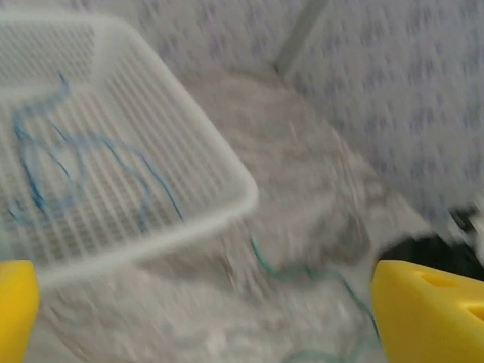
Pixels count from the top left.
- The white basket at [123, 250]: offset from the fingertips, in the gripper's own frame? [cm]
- It's 6.0 centimetres to the left, 13.9 centimetres down and 16.6 centimetres forward in the gripper's frame.
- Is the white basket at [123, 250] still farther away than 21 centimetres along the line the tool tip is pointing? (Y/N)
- N
